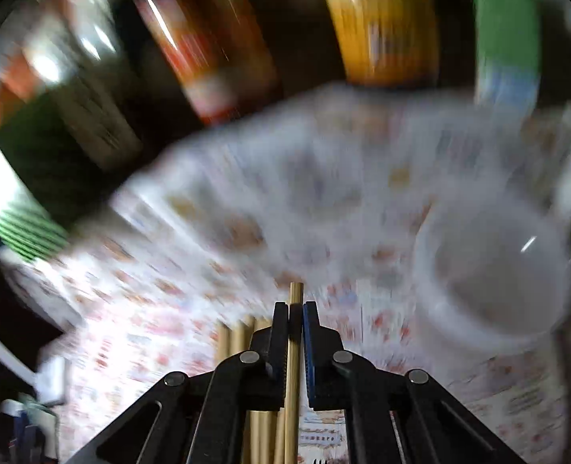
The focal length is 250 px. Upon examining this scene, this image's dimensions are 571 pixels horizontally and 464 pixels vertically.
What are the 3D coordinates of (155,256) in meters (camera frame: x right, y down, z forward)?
(-0.118, 0.021, 0.198)

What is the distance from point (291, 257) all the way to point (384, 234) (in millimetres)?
73

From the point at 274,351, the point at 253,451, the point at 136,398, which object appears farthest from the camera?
the point at 136,398

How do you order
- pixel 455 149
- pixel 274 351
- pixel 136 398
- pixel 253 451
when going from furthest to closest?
pixel 136 398 → pixel 253 451 → pixel 455 149 → pixel 274 351

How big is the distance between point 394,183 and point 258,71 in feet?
0.34

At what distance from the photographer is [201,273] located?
21.4 centimetres

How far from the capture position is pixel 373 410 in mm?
49

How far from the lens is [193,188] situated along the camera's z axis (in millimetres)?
141

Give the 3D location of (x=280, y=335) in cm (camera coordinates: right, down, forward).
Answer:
(-0.2, 4.0, 9.0)

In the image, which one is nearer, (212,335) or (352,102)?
(352,102)

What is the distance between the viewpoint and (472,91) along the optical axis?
0.10 m

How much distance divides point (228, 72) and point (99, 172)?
0.476ft

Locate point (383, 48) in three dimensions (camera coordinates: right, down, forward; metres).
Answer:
(0.048, -0.093, 0.090)

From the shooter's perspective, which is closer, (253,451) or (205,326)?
(253,451)

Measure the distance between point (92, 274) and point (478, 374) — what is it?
0.40 meters

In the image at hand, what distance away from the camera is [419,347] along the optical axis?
155 millimetres

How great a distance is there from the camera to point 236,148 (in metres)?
0.13

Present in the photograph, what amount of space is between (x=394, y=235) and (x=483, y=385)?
0.14m

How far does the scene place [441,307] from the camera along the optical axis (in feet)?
0.29

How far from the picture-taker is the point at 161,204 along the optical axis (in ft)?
0.49

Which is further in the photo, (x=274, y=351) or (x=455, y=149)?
(x=455, y=149)

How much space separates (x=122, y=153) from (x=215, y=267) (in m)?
0.12

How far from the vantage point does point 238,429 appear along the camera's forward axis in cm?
4.6
